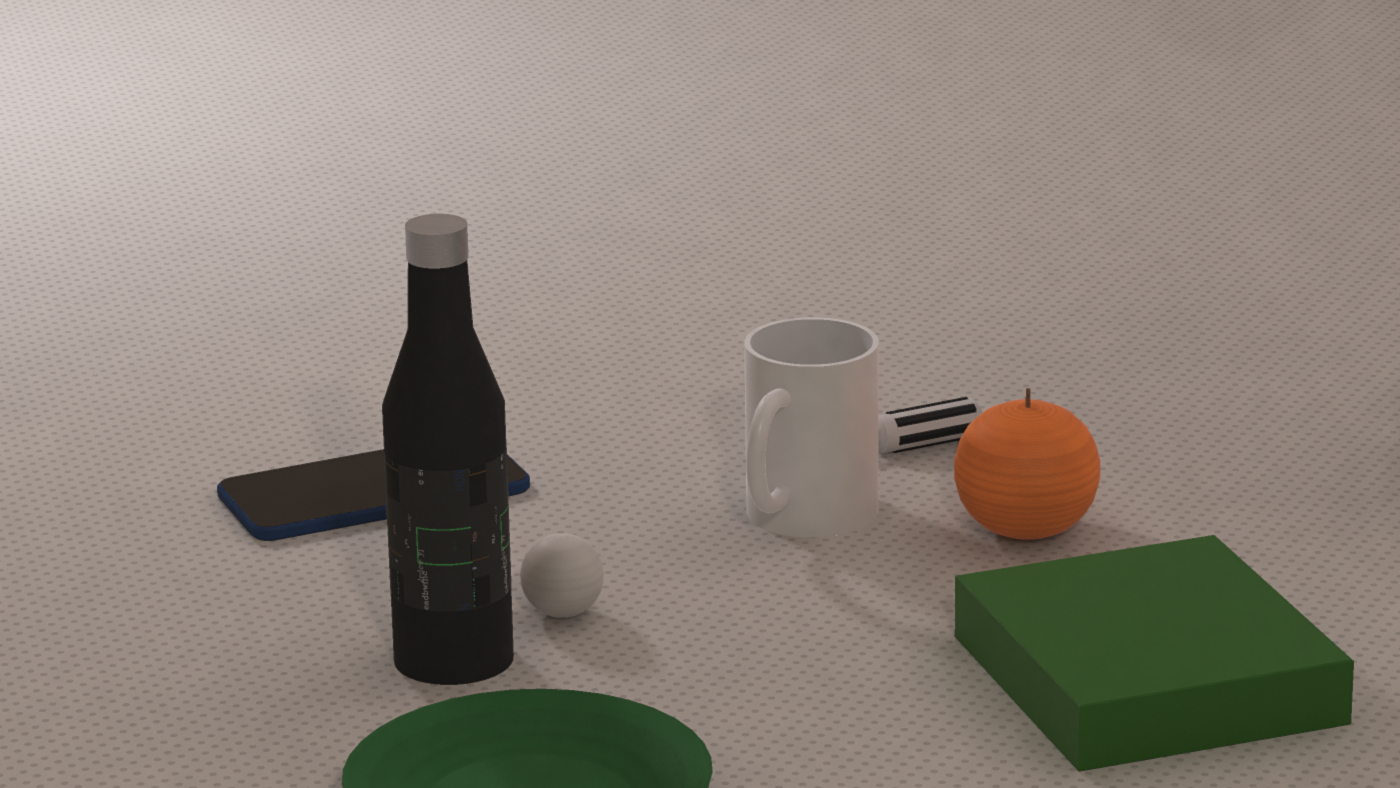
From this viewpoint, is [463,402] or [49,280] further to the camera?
[49,280]

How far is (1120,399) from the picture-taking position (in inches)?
97.08

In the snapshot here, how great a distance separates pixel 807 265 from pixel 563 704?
2.142 feet

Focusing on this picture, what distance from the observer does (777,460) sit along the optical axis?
228.4 cm

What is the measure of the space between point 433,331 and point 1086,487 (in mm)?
384

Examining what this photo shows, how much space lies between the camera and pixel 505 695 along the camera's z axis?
6.828ft

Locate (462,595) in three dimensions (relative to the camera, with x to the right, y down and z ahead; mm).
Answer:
(-116, 99, 2120)

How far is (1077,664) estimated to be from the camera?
6.784 ft

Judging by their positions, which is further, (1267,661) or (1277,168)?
(1277,168)

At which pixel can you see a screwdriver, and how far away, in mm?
[926, 424], 2394 mm

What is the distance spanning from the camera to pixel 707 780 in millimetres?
1995

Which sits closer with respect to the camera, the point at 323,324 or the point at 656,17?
the point at 323,324

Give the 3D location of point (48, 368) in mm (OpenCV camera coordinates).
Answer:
(-381, -15, 2535)

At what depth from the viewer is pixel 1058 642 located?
2.091 meters

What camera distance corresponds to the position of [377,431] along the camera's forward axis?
2.439 metres

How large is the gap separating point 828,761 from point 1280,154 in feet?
3.025

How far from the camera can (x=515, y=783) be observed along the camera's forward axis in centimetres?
203.0

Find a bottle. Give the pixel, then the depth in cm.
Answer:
[446,475], 209.5 cm

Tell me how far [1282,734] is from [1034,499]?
23.4 cm
